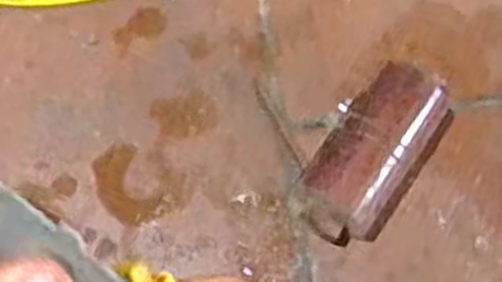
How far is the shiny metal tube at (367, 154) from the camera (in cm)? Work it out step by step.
Opposite edges: (430, 71), (319, 237)
Actual span ≈ 13.6 cm
Span in pixels = sqrt((430 - 319)^2 + (237 - 71)^2) = 200 px
Focal length ≈ 940 px
Distance from the camera = focal length * actual span / span in pixels = 940 * 13.6 / 200 = 63.9 cm
